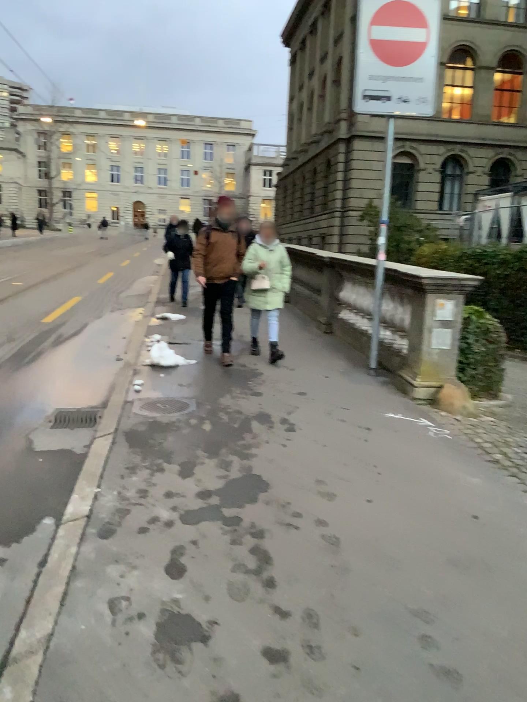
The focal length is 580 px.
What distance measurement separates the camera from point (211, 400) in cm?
473

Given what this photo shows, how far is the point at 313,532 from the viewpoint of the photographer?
2.81 meters

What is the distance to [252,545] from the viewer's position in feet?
8.80

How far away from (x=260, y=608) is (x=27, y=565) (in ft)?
3.61

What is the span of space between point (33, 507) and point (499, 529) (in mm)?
2429

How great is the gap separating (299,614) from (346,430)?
2040mm

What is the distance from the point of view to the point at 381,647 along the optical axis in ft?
6.78

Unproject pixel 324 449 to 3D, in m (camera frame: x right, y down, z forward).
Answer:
(0.40, 0.70, 3.82)

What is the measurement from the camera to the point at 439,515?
119 inches

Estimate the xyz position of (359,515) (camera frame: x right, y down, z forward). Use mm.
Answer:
(496, 880, 2982)

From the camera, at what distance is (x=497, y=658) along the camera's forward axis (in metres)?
2.02

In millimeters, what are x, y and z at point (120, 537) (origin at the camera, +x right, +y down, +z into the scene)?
(-662, 909, 2732)

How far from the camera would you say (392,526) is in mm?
2887

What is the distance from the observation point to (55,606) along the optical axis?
7.42 feet

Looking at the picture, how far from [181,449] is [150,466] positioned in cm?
29

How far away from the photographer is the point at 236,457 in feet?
12.0

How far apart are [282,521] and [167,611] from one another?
836 millimetres
